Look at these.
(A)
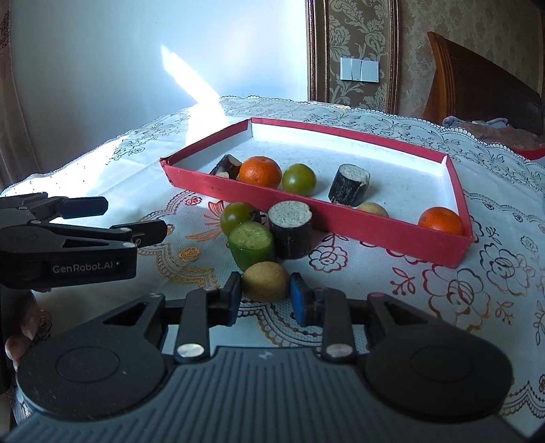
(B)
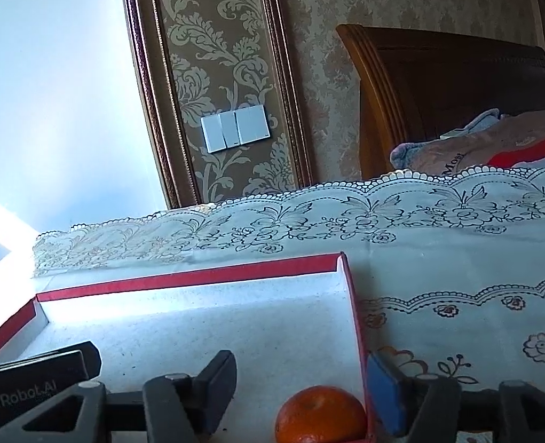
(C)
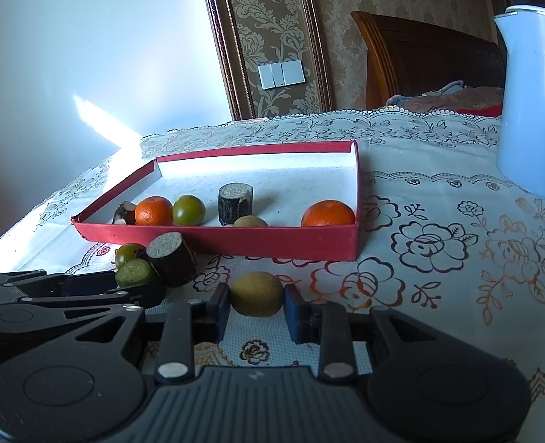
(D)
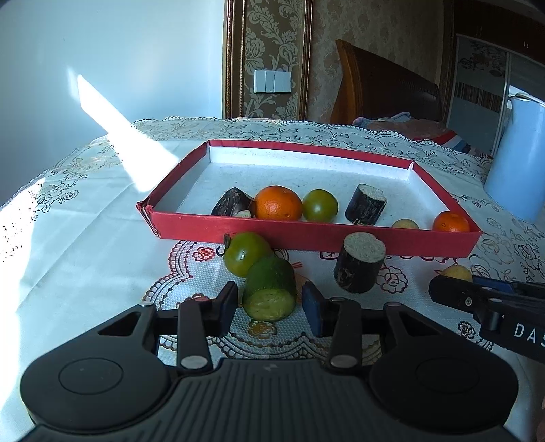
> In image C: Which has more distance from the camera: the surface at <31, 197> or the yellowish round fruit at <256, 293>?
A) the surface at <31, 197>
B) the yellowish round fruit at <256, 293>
A
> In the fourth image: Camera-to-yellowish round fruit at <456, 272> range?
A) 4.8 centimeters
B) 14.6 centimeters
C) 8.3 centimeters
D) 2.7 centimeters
B
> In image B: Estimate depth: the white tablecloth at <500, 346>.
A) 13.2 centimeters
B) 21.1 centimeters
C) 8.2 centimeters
B
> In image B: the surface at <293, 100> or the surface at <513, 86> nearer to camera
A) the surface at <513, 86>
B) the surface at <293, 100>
B
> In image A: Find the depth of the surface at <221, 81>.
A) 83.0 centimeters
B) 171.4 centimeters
A
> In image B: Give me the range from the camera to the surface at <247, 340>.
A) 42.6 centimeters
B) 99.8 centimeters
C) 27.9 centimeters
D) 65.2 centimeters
C
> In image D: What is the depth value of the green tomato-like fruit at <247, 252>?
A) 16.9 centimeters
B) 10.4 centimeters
A
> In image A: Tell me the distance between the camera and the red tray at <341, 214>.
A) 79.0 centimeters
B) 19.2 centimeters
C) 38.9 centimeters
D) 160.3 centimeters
B
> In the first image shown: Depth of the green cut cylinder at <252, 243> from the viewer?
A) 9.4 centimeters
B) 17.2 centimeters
B
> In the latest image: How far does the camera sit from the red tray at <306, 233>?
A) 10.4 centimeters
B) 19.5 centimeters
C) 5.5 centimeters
B
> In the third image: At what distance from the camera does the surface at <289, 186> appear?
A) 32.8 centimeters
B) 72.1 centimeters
A
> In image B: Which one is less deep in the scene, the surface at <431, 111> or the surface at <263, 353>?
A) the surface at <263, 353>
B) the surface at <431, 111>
A
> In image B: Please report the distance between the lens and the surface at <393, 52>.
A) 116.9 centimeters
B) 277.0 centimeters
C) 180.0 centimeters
A
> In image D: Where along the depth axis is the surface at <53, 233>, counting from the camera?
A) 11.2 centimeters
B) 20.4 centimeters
B
